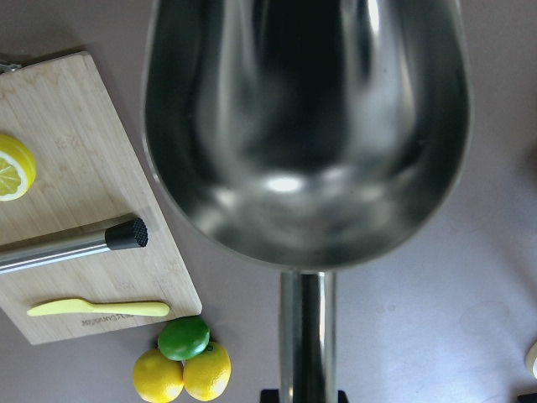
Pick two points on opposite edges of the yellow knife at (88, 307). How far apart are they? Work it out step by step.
Real span ≈ 16.5 cm
Edge pixels: (32, 307), (169, 307)
Span in the image = 169 - 32 = 137 px
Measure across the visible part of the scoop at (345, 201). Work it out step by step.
Real span ≈ 10.0 cm
Edge pixels: (172, 201), (442, 201)
Span in the image = 442 - 172 = 270 px
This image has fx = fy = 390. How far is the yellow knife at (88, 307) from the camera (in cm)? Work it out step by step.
Depth = focal length × real span / span in the image = 390 × 16.5 / 137 = 47.0 cm
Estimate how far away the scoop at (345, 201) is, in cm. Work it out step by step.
Depth = focal length × real span / span in the image = 390 × 10.0 / 270 = 14.4 cm
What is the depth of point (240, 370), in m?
0.586
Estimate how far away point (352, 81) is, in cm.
13.5
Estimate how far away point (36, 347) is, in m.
0.543
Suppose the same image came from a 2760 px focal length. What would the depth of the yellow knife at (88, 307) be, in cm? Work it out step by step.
Depth = focal length × real span / span in the image = 2760 × 16.5 / 137 = 332.4 cm
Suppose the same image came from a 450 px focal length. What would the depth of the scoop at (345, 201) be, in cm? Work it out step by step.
Depth = focal length × real span / span in the image = 450 × 10.0 / 270 = 16.7 cm
